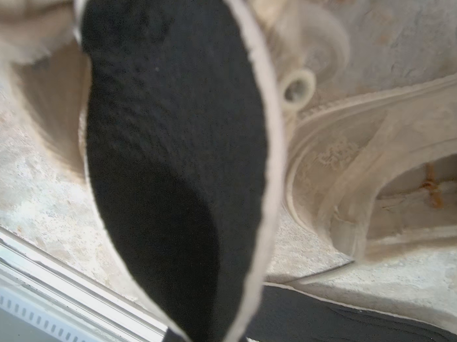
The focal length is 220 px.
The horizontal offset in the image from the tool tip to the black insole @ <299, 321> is 0.097 metres right.
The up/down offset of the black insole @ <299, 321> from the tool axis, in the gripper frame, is 0.132 metres down.
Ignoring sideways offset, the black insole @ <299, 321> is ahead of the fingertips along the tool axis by 0.080 metres.
